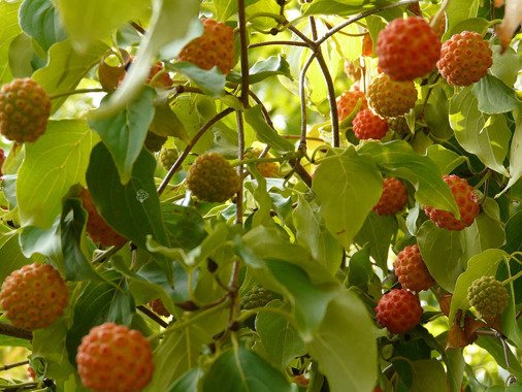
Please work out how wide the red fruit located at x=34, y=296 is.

2.2cm

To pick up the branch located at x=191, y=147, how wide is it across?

0.2cm

